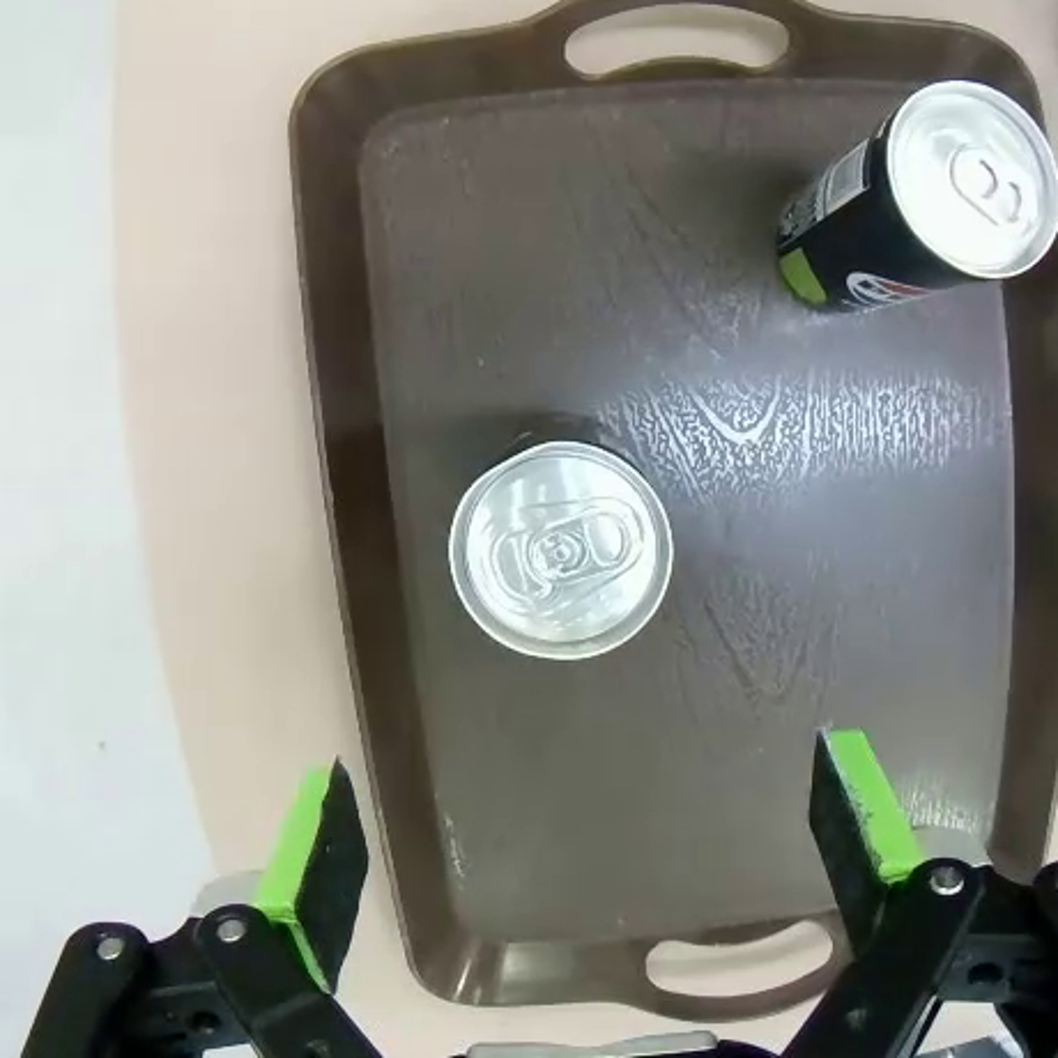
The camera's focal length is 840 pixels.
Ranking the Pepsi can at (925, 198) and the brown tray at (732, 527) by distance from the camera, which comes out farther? brown tray
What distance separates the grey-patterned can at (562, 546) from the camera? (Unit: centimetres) 19.3
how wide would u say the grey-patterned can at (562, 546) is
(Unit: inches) 2.1
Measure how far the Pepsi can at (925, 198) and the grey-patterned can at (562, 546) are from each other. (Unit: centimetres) 12.2
